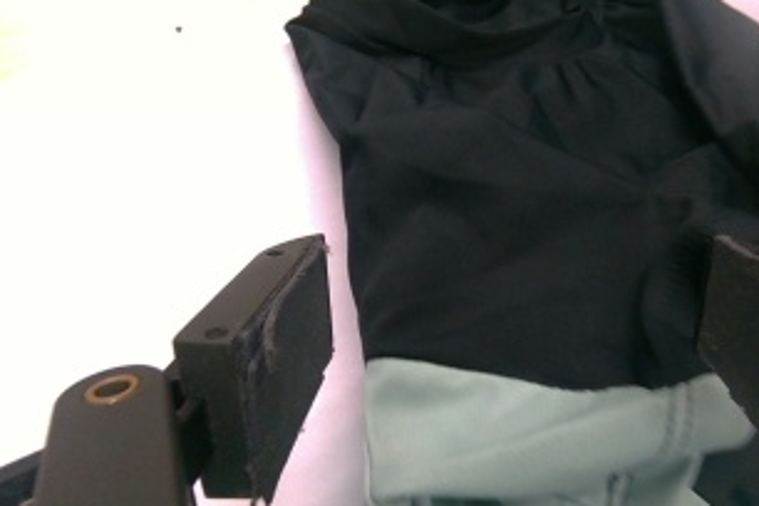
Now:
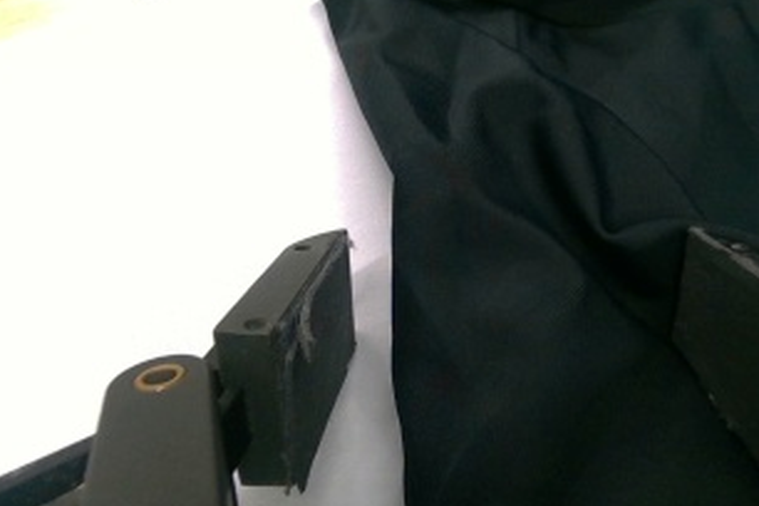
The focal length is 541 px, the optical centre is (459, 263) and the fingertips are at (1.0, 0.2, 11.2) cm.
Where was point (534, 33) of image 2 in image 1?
[433, 73]
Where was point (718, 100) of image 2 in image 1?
[546, 119]
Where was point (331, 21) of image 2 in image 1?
[298, 57]
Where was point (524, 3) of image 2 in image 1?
[427, 53]
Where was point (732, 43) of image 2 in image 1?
[552, 89]
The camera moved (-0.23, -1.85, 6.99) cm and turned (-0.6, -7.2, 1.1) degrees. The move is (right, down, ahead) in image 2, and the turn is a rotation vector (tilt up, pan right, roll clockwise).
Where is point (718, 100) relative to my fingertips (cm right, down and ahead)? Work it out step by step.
In image 1: (546, 119)
Lens distortion: small
Without the rotation = (546, 119) rotated by (0.6, 7.2, -1.1) degrees = (615, 106)
Parallax in x = 615 - 718 = -103 px
Pixels from centre = 615 - 459 = 156 px
Depth = (focal length × move right - pixels from centre × move ahead) / parallax = (541 × (-0.23) - 156 × 6.99) / (-103) = (-124.43 - 1090.44) / (-103) = -1214.87 / (-103) = 11.8 cm
Right of the camera = (x - centre x) × depth / focal length = (718 - 459) × 11.8 / 541 = 5.6 cm
Down from the camera = (y - centre y) × depth / focal length = (100 - 263) × 11.8 / 541 = -3.6 cm
Offset = (right, down, depth) - fingertips = (5.6, -3.6, 11.8) - (1.0, 0.2, 11.2) = (4.6, -3.8, 0.6) cm
Would closing now pinch that exact spot? no
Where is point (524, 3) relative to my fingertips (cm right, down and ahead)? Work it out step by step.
In image 1: (427, 53)
Lens distortion: small
Without the rotation = (427, 53) rotated by (0.6, 7.2, -1.1) degrees = (491, 46)
Parallax in y = 46 - 3 = 43 px
Pixels from centre = 46 - 263 = -217 px
Depth = (focal length × move down - pixels from centre × move ahead) / parallax = (541 × (-1.85) - (-217) × 6.99) / 43 = (-1000.85 - (-1516.83)) / 43 = 515.98 / 43 = 12.0 cm
Right of the camera = (x - centre x) × depth / focal length = (524 - 459) × 12.0 / 541 = 1.4 cm
Down from the camera = (y - centre y) × depth / focal length = (3 - 263) × 12.0 / 541 = -5.8 cm
Offset = (right, down, depth) - fingertips = (1.4, -5.8, 12.0) - (1.0, 0.2, 11.2) = (0.4, -6.0, 0.8) cm
Would closing now pinch that exact spot? no
